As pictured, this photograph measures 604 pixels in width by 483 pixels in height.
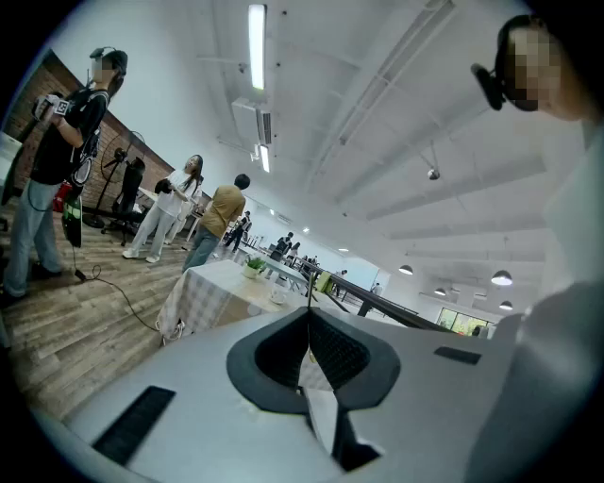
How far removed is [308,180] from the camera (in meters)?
3.630

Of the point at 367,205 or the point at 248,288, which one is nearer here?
the point at 248,288

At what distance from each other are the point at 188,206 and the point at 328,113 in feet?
8.874

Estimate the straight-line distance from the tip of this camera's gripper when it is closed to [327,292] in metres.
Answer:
1.462

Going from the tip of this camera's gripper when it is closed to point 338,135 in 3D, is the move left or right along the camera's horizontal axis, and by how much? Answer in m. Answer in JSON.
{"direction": "right", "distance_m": 0.572}

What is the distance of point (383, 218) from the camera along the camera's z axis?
3.796m

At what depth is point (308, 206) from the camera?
4.288 metres

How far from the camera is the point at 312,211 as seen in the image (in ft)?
14.126

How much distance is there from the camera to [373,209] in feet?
12.203

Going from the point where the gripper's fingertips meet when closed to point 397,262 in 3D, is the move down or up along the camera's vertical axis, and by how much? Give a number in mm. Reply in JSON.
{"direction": "down", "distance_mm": 750}

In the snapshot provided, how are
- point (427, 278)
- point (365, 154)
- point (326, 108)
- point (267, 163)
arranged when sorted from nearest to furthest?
1. point (326, 108)
2. point (365, 154)
3. point (267, 163)
4. point (427, 278)

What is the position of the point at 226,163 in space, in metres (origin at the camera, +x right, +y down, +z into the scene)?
(-2.063, -2.107, 3.388)

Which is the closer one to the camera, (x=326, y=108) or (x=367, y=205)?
(x=326, y=108)

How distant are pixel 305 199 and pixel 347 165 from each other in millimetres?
1841

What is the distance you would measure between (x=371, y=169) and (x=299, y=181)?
221.6cm

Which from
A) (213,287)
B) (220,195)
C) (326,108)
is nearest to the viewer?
(213,287)

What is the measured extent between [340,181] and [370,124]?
5.503 ft

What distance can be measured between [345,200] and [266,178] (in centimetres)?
249.7

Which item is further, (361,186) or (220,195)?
(361,186)

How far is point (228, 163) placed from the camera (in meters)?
3.483

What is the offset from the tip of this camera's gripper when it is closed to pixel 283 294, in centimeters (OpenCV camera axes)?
(-9.8, 21.5, 55.7)

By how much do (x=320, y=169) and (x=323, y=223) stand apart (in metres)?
1.751

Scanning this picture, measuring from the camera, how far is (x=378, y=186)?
2.784 m

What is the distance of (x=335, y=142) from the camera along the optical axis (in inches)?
82.83

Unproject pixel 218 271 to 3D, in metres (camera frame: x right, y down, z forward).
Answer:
(-0.425, 0.160, 0.658)

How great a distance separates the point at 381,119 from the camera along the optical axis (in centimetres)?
147.6

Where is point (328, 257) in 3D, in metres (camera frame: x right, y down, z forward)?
(0.904, 0.576, 4.707)
